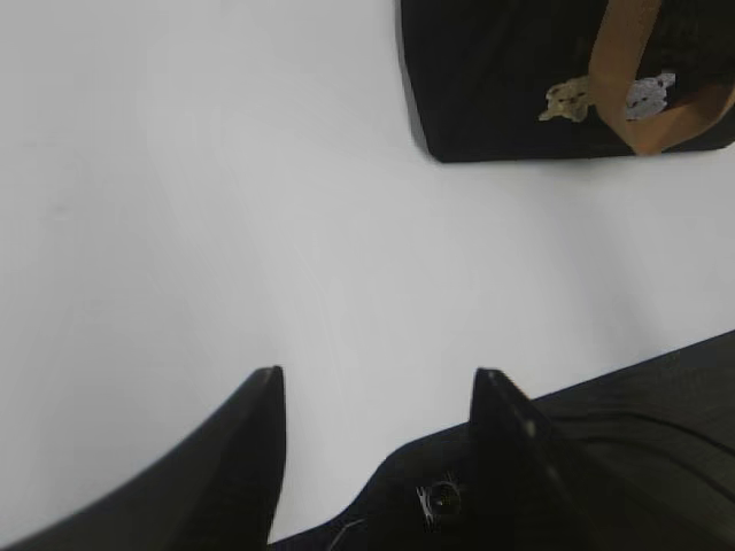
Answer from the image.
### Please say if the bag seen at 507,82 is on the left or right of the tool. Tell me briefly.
Should be right.

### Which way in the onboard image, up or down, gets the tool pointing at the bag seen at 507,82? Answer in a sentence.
Move up in the image.

